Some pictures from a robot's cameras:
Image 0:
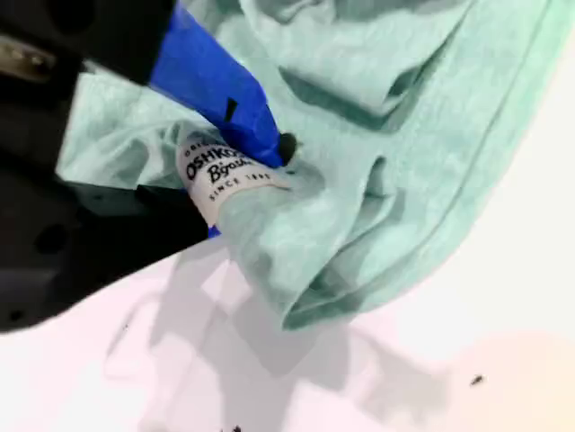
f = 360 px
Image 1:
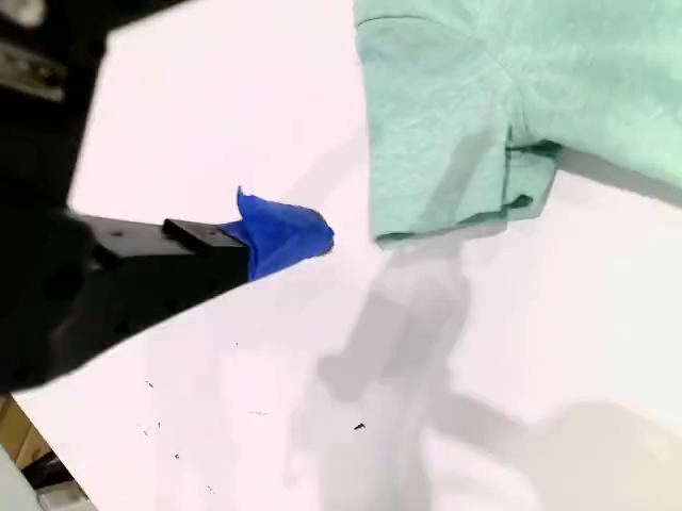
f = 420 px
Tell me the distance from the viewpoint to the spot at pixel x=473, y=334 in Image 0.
Roughly 9.7 centimeters.
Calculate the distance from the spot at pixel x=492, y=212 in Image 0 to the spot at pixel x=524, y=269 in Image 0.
I get 1.7 centimeters.
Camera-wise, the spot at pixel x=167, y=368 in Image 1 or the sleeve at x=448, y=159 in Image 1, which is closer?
The sleeve at x=448, y=159 in Image 1 is closer to the camera.
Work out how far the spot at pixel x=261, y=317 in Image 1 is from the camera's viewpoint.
The depth is 19.3 centimeters.
